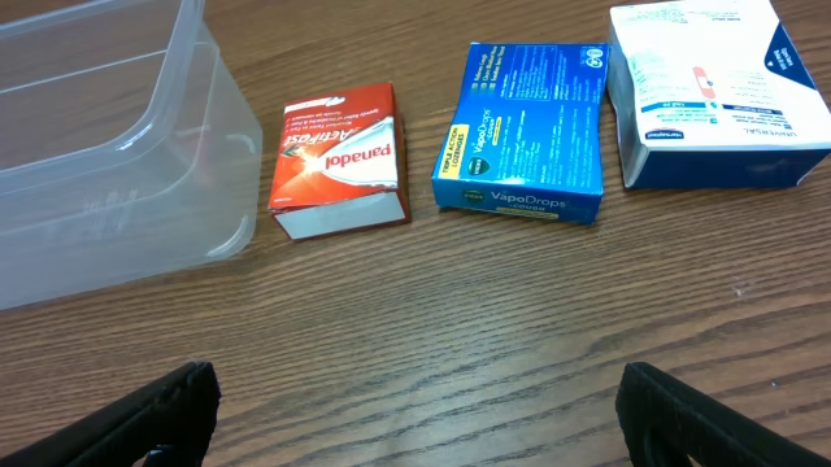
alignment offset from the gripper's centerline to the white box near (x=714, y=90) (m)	right by 0.142 / up by 0.050
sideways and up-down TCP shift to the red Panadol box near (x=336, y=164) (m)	left by 0.041 / up by 0.010
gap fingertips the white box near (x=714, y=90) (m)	0.204
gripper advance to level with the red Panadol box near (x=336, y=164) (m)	0.148
